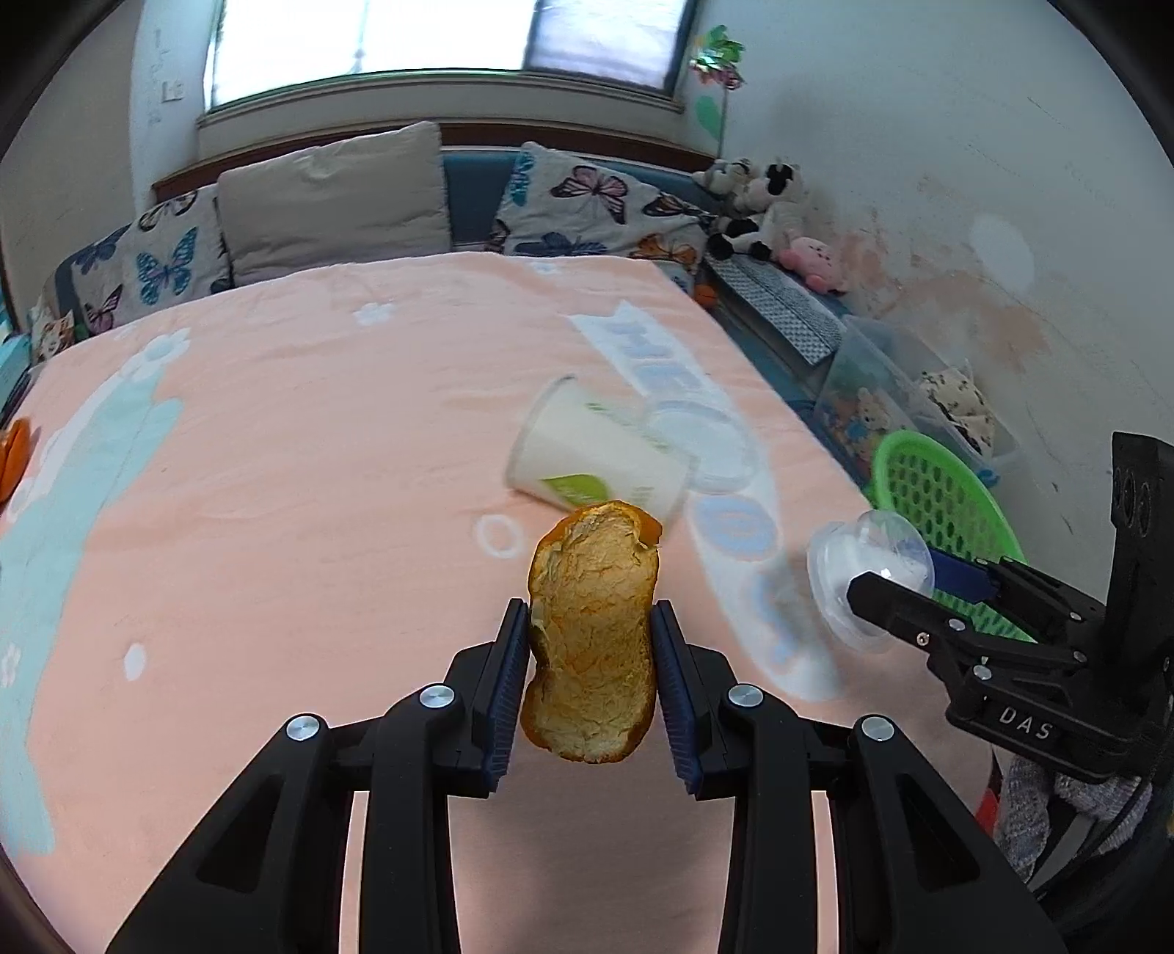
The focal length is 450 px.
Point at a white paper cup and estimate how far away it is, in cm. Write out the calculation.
Location: (580, 452)
Edges: (525, 423), (682, 498)
Apparent size = sqrt((682 - 525)^2 + (498 - 423)^2) = 174 px
Actual size ≈ 8.3 cm
Distance = focal length * actual size / apparent size = 450 * 8.3 / 174 = 21.5 cm
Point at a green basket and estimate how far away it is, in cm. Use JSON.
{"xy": [919, 481], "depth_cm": 41.1}
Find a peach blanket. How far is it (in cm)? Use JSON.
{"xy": [263, 514], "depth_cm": 21.0}
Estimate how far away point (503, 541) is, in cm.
23.3
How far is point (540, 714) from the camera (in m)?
0.099
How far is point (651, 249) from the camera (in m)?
1.067
